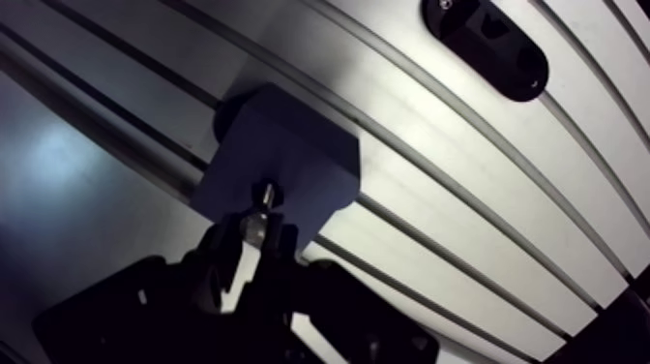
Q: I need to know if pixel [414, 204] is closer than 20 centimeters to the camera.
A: no
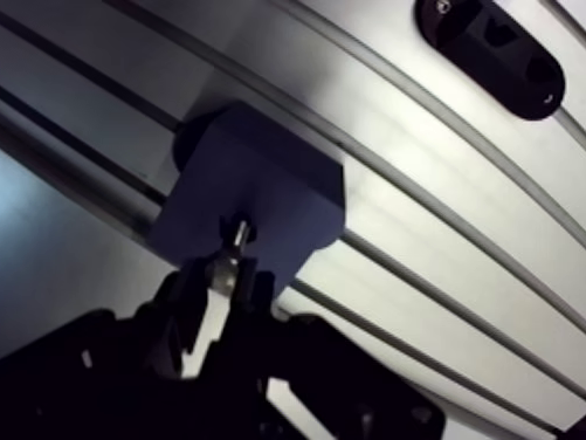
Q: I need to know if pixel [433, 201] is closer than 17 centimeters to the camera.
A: no
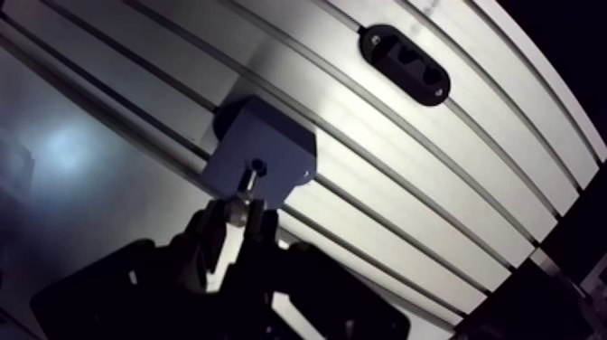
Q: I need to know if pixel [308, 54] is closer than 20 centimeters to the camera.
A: no
